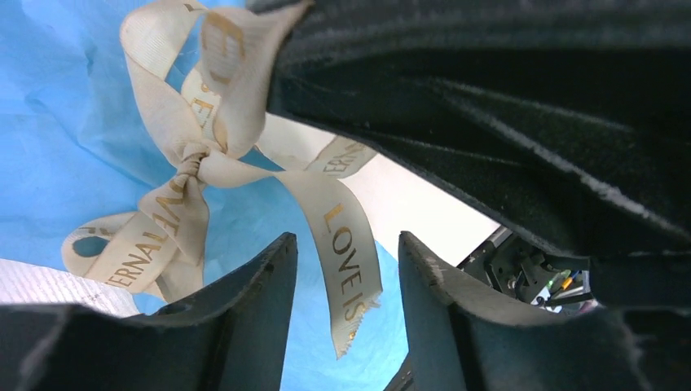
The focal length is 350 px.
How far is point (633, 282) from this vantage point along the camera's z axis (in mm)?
63

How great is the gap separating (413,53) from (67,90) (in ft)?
0.602

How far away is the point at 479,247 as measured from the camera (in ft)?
1.197

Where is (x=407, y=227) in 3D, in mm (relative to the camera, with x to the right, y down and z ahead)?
(51, 28, 319)

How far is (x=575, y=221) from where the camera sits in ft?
0.230

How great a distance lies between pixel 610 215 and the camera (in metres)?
0.060

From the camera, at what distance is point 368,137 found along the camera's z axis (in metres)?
0.065

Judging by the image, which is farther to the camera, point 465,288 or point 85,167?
point 85,167

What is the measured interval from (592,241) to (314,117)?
0.059 metres

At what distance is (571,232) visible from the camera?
2.84 inches

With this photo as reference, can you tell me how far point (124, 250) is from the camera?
15.1cm

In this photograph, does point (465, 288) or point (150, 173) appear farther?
point (150, 173)

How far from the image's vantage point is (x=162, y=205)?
15.0 cm

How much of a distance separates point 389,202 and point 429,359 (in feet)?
0.740

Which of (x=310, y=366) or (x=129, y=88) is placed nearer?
(x=129, y=88)

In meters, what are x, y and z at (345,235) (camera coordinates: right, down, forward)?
(-0.002, 0.013, 0.119)

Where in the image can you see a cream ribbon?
(191,159)

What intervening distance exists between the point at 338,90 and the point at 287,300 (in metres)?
0.088
